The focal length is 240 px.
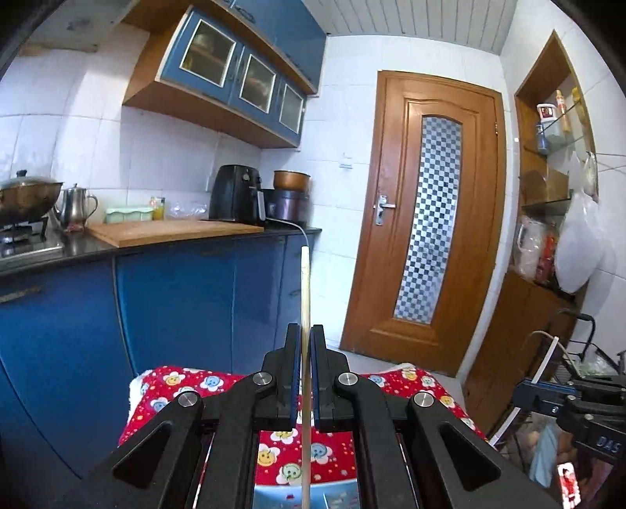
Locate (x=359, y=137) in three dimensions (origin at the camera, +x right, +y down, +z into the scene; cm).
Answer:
(32.7, -82.6, 134.1)

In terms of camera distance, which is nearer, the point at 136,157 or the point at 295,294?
the point at 136,157

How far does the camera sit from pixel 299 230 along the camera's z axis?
1.27 meters

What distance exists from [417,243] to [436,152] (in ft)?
1.89

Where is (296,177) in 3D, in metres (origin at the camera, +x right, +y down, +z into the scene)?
(-0.064, -0.527, 1.336)

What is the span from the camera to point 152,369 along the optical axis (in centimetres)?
56.9

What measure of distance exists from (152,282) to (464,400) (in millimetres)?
1642

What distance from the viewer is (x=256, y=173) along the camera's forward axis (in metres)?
1.15

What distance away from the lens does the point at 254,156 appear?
1542mm

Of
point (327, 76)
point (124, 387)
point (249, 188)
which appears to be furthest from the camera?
point (327, 76)

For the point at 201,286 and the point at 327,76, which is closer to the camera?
the point at 201,286

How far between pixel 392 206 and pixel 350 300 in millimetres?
647

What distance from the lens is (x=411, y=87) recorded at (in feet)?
3.69

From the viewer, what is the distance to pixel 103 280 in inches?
15.96

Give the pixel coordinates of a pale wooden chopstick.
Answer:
(305, 282)

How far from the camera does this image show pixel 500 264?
110.1 centimetres

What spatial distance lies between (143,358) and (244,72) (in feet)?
4.01

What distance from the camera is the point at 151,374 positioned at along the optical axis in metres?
0.37
